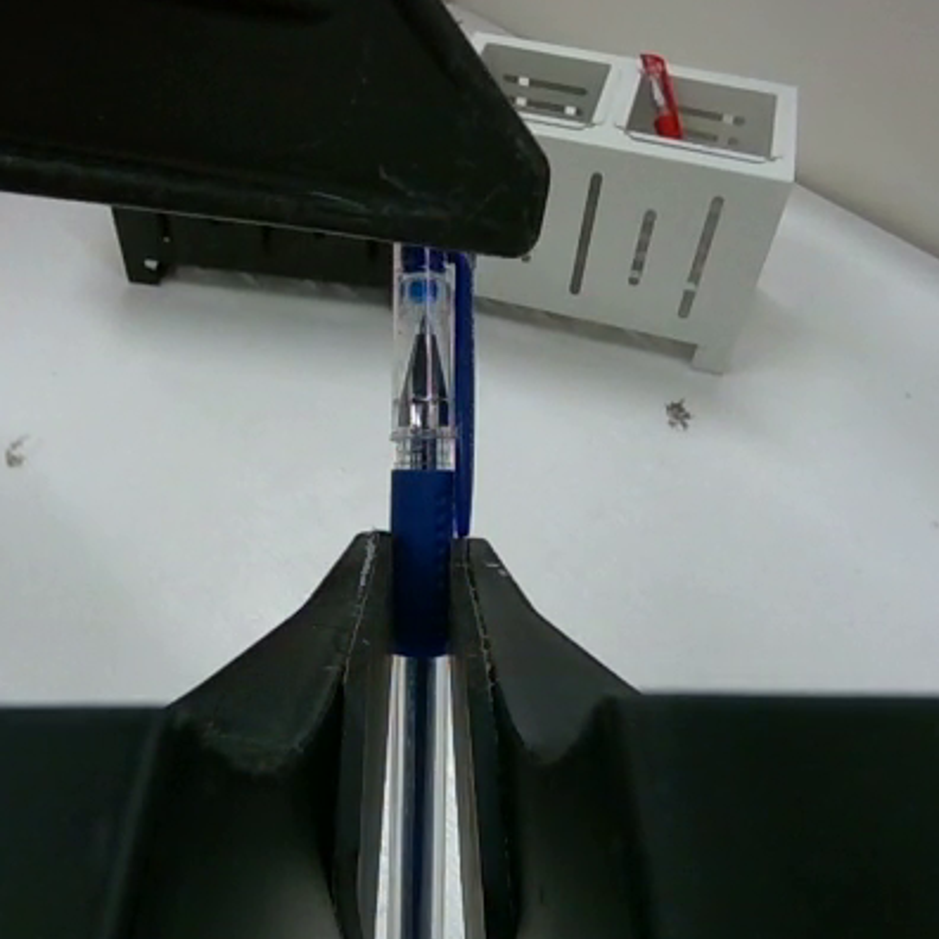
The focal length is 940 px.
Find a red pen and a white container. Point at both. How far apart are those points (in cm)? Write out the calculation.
Red pen: pixel (667, 110), depth ≈ 51.5 cm
White container: pixel (660, 226), depth ≈ 48.5 cm
Offset across the image ≈ 7.2 cm
Depth offset = 51.5 − 48.5 = 3.0 cm
Total distance = √(offset across the image² + depth offset²) = √(7.2² + 3.0²) = 7.8 cm
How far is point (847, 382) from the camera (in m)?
0.541
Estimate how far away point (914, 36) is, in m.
0.577
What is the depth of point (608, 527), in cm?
46.5
